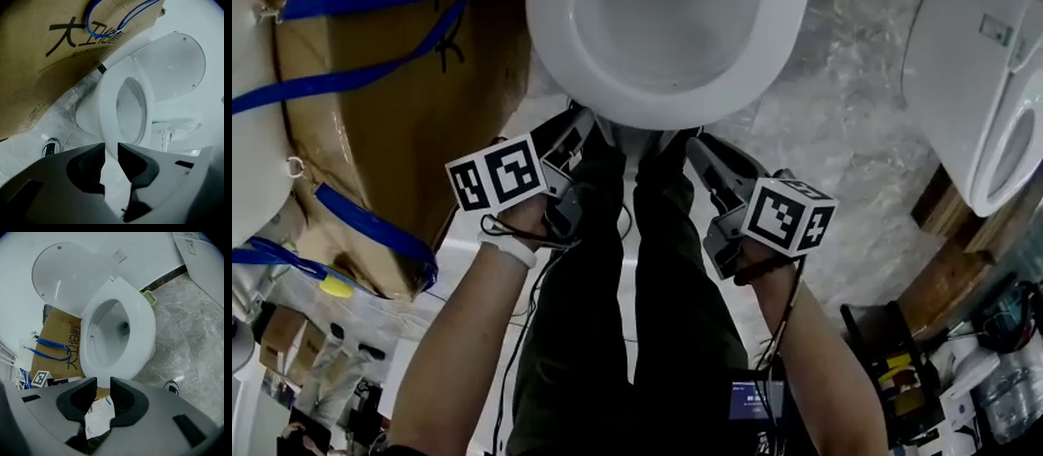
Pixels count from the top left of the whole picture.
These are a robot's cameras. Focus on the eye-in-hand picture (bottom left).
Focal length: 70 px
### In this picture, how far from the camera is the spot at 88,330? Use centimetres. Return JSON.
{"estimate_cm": 37.1}

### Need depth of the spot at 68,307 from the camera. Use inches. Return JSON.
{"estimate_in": 13.2}

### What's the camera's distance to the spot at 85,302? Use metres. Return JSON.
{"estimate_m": 0.335}

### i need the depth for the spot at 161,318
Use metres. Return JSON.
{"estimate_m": 0.455}

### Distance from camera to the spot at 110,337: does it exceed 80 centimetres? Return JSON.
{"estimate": false}

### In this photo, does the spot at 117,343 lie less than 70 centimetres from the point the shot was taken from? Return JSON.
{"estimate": true}

